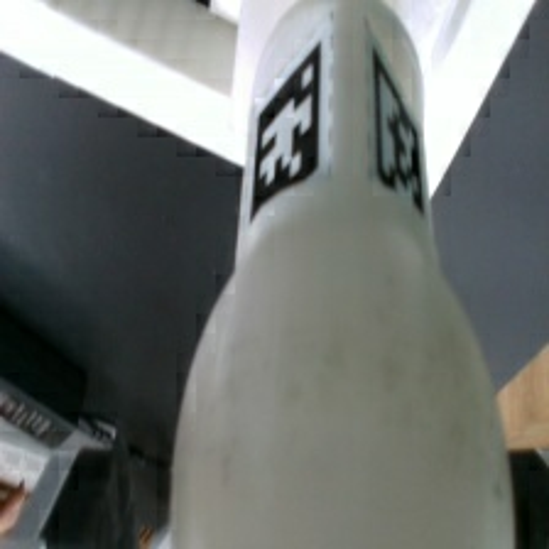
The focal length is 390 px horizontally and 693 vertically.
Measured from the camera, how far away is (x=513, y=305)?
0.260m

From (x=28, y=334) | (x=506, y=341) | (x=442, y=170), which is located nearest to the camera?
(x=442, y=170)

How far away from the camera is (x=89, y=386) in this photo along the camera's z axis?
37.3cm

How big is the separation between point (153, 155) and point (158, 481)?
1.023 feet

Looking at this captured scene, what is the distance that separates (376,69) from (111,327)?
11.25 inches

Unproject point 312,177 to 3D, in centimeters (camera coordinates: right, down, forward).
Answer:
(0.7, -1.0, 7.8)

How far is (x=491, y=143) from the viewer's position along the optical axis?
0.201 metres

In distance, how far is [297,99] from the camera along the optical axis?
0.090 metres

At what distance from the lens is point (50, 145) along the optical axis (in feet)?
0.756

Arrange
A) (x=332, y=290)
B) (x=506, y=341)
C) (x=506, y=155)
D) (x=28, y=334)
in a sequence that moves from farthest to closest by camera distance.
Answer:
(x=28, y=334) → (x=506, y=341) → (x=506, y=155) → (x=332, y=290)

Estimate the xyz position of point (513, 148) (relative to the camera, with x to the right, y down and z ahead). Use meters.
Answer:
(0.121, -0.035, 0.201)

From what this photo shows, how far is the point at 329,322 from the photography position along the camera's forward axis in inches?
2.42

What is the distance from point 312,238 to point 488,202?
189 mm

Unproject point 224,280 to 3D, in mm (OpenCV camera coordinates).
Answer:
(-39, 4, 277)

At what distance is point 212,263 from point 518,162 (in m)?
0.187

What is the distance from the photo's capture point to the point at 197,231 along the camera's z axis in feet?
0.836

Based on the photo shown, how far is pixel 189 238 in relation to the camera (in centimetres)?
25.9

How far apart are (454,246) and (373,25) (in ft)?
0.557

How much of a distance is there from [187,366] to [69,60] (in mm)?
202

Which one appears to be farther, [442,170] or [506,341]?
[506,341]

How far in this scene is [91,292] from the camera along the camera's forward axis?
0.298 meters

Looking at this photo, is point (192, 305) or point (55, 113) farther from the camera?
point (192, 305)

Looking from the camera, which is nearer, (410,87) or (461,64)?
(410,87)
